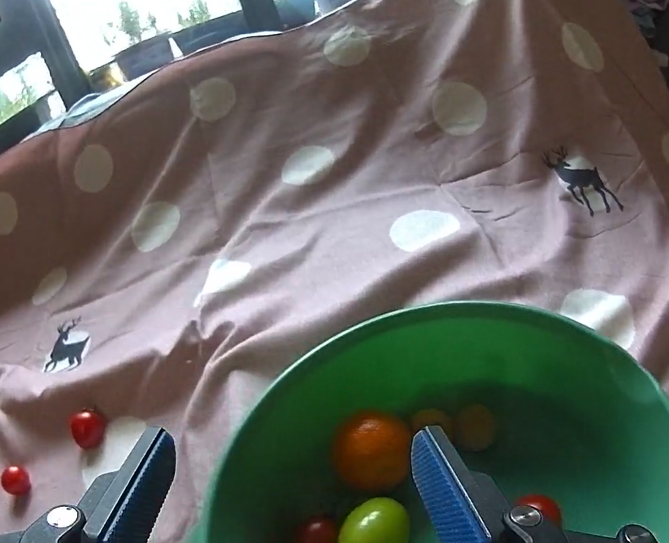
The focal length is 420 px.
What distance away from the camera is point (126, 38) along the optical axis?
3.335 ft

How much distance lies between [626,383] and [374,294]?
193 millimetres

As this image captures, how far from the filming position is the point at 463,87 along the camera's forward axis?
45.7 centimetres

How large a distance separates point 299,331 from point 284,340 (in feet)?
0.041

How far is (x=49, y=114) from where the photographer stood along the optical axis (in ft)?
3.339

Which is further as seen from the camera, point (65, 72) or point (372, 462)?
point (65, 72)

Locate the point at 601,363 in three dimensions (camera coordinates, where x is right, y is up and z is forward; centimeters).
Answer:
(12.6, -3.8, 16.5)

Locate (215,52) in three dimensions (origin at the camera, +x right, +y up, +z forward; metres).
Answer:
(-0.161, 0.320, 0.530)

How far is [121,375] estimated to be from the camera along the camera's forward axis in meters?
0.295

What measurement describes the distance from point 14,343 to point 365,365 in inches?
18.36

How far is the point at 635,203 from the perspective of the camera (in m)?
0.362

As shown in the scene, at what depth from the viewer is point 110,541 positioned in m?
0.060

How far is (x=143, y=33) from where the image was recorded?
1028 mm

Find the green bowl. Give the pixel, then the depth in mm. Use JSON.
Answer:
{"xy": [436, 326], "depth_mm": 210}

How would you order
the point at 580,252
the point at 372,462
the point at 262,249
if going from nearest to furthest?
the point at 372,462, the point at 580,252, the point at 262,249

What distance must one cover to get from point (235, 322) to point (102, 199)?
36.2 cm

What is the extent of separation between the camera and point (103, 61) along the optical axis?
3.367 ft
